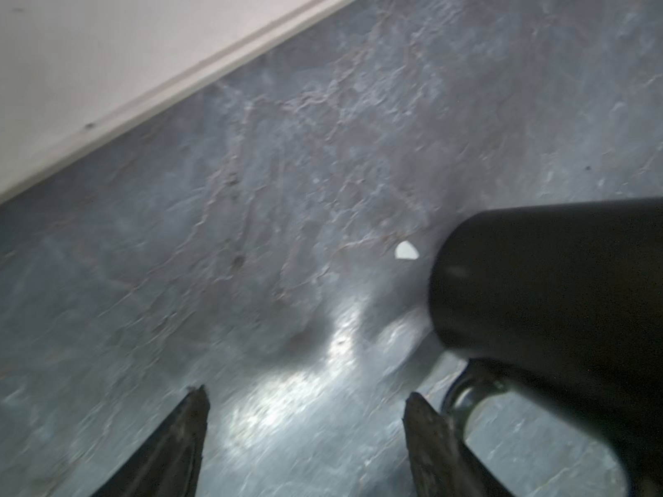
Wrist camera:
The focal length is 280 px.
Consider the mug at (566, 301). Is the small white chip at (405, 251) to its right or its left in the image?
left
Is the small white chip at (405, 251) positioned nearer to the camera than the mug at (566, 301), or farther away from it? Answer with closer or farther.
farther
